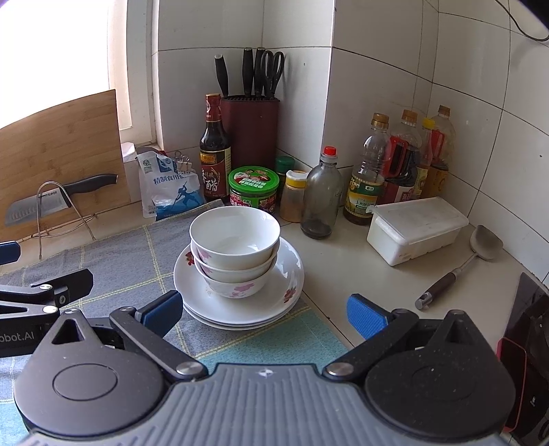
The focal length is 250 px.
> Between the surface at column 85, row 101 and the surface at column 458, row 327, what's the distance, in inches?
~24 in
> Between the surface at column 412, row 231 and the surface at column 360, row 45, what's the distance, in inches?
~14 in
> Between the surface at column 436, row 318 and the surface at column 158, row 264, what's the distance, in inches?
~19 in
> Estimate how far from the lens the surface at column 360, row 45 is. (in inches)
~14 in
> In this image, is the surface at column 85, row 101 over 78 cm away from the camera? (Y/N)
N
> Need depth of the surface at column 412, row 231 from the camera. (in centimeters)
~39 cm
